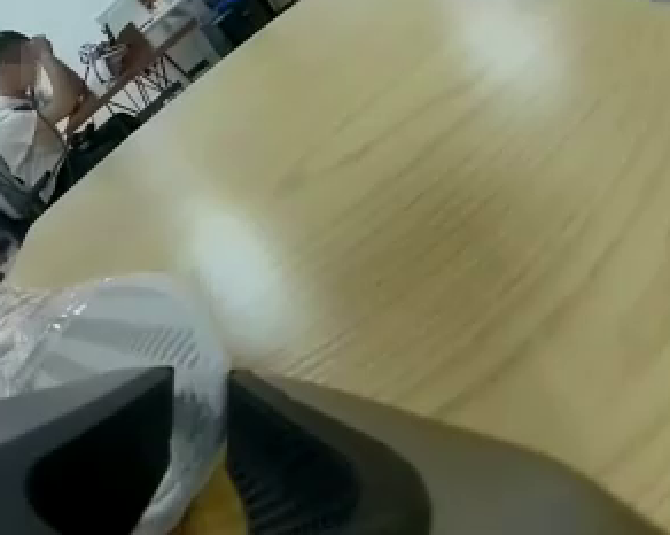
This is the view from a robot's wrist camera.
### Give me the direct distance from the surface at (40, 246) to the surface at (393, 159).
0.437m.

### From where the camera stands, is the surface at (237, 44) or the surface at (184, 269) closer?
The surface at (184, 269).

### Farther one, the surface at (393, 159) or the surface at (40, 246)?
The surface at (40, 246).

